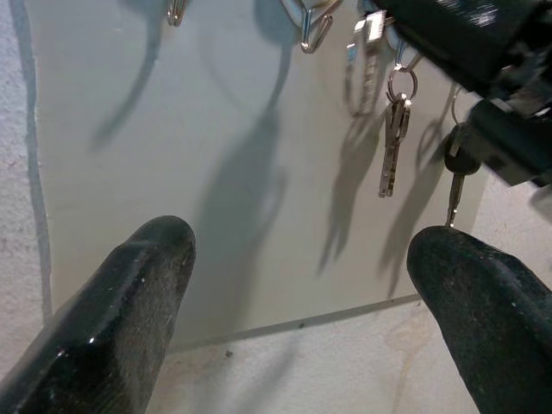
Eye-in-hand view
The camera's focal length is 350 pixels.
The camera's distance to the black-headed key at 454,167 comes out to 0.237 metres.
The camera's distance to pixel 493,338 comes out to 0.068 metres.
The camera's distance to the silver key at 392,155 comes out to 0.210 metres.
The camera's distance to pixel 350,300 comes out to 0.265 metres.
